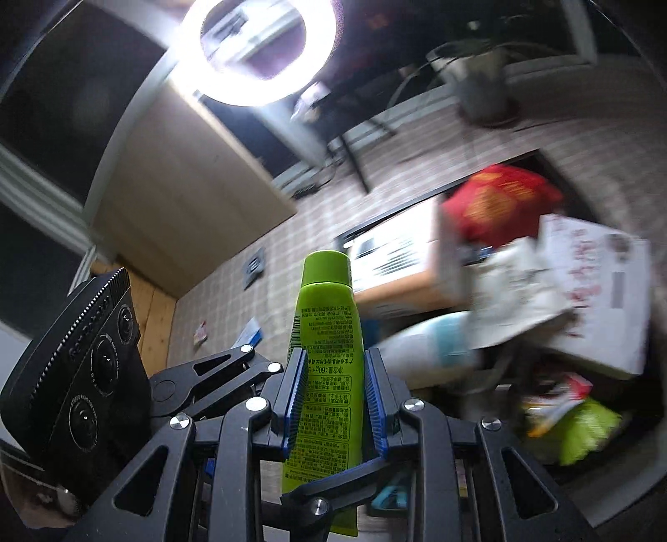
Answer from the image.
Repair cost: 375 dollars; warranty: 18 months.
Need depth of the spot at column 207, row 282 from the camera.

about 672 millimeters

please estimate depth for the cardboard box at column 400, row 292

about 189 millimeters

Can you tell how far the red bag at column 500, row 200 is from the camera?

about 194 millimeters

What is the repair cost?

The repair cost is 375 dollars.

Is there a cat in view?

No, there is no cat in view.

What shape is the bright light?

A round ring

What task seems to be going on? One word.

Grasping

